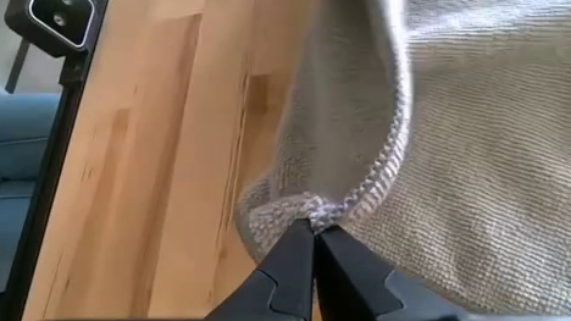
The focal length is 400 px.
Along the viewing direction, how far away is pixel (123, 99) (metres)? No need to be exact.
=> It's 0.26 m away.
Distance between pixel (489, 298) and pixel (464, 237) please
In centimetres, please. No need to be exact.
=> The distance is about 2 cm.
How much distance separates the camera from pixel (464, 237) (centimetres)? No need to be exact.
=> That's 16 cm.
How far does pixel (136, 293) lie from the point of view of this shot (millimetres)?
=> Approximately 207 mm.
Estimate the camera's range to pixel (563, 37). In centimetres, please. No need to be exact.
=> Pixel (563, 37) sits about 18 cm away.
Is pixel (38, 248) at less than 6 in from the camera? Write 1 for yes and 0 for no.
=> 0
